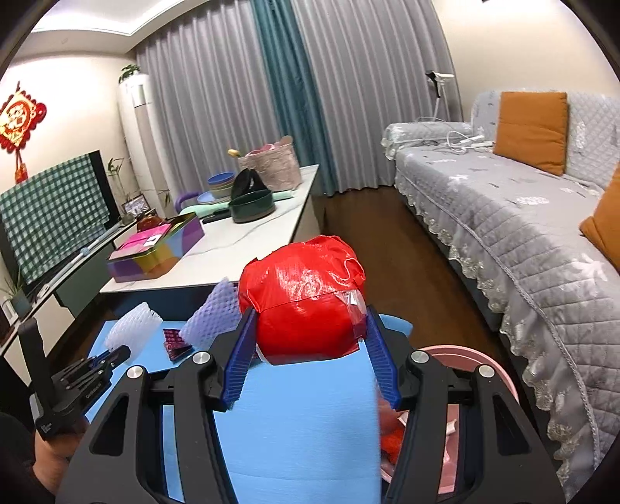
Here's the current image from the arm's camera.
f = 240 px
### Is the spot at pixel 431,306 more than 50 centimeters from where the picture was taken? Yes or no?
yes

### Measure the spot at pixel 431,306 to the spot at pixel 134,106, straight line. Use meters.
2.571 meters

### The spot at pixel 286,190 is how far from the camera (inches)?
35.1 inches

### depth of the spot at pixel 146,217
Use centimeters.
58.9 centimeters

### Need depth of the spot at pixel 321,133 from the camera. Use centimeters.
189.1 centimeters

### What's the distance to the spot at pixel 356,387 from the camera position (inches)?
11.2 inches

